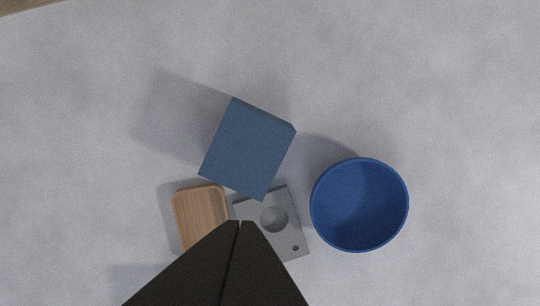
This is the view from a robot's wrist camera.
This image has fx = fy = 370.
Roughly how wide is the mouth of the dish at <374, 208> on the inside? 7.7 centimetres
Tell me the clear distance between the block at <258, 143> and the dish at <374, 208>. 3.5 centimetres
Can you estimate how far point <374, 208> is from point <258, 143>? 12.6 centimetres
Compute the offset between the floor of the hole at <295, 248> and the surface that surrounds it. 0.3 centimetres
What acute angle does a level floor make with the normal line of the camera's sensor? 77°
